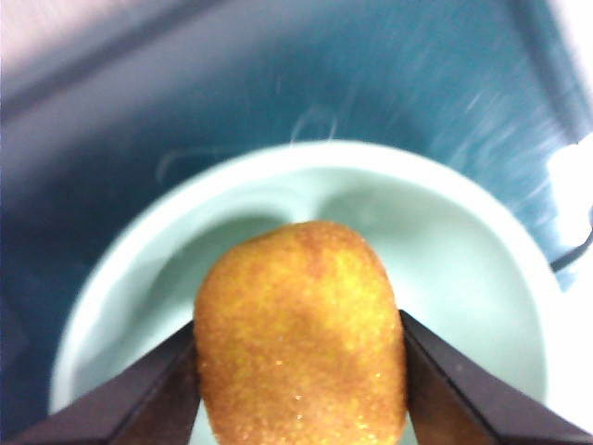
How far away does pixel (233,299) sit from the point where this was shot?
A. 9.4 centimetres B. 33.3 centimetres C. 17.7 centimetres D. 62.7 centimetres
A
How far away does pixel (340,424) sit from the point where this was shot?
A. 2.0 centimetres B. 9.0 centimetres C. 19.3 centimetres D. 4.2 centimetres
B
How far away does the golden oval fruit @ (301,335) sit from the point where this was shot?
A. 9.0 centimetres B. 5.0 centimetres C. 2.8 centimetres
A
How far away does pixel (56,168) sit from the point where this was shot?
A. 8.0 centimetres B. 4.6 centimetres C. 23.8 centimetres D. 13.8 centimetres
D
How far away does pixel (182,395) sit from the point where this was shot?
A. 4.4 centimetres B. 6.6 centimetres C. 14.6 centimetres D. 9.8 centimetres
D
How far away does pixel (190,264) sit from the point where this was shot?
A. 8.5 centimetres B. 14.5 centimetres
B
